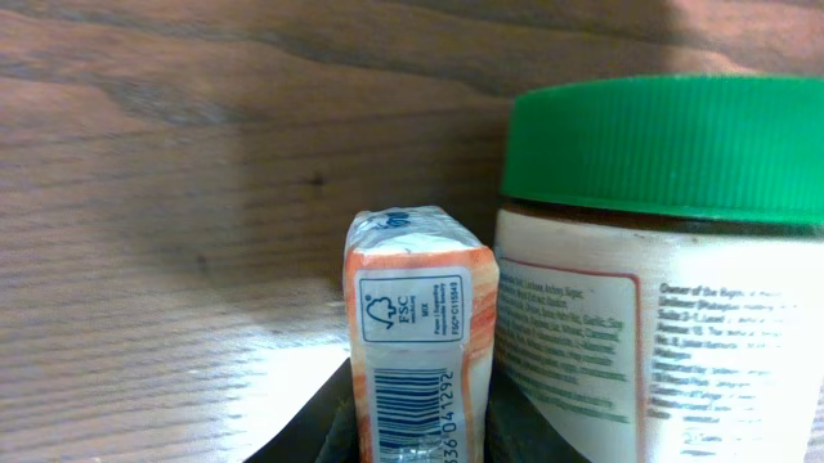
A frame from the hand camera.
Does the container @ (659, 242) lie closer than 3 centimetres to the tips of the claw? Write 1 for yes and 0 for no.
0
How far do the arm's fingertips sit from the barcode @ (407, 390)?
29 millimetres
